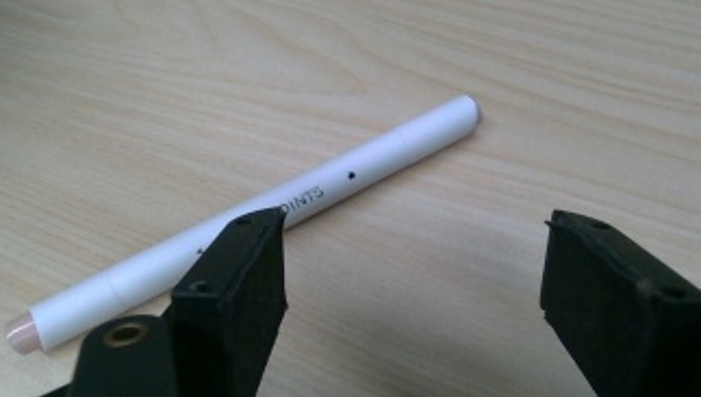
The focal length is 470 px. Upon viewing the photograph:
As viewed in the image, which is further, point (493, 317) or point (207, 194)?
point (207, 194)

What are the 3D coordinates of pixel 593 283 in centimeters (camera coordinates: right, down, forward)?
(4.1, 1.4, 7.8)

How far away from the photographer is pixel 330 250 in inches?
5.53

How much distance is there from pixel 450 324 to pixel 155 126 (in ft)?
0.391

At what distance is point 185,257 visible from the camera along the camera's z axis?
0.131 m

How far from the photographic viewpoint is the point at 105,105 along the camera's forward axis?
17.4 centimetres

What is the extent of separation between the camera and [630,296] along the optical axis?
0.069 m

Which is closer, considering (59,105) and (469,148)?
(469,148)

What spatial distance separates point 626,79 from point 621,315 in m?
0.125

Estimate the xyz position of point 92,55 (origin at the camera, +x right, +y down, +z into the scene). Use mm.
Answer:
(-100, -55, 186)

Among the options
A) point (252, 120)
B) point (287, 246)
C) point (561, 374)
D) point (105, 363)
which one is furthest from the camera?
point (252, 120)

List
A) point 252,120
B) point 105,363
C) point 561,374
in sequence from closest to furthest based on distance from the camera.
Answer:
1. point 105,363
2. point 561,374
3. point 252,120

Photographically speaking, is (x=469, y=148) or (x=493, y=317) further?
(x=469, y=148)

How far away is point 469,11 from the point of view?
184mm

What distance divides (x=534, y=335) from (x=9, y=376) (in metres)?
0.141

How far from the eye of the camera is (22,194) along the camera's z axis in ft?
0.515

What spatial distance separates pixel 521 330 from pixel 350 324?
4.7 cm

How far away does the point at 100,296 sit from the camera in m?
0.127

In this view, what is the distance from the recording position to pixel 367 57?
176 mm

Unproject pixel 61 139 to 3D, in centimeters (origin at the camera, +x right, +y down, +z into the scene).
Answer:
(-10.0, -2.0, 16.7)

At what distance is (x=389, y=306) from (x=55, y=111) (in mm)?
139

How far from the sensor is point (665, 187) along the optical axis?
0.143m

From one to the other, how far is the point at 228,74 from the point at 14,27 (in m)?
0.097
